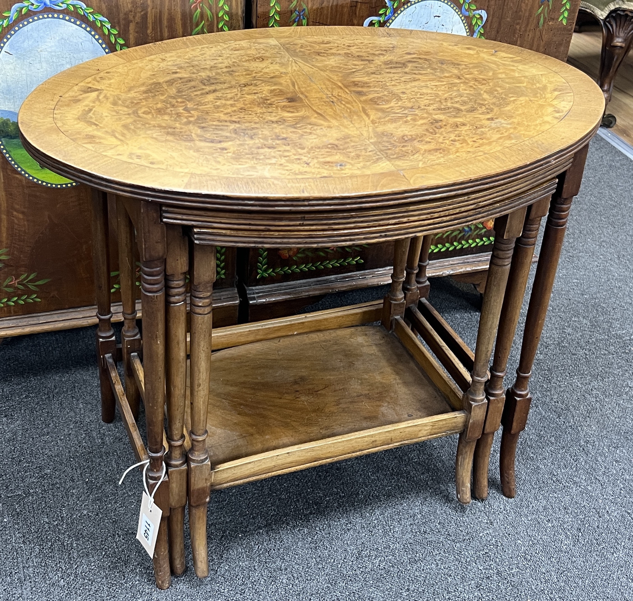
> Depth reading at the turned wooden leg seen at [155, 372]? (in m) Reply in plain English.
Roughly 1.4 meters from the viewpoint.
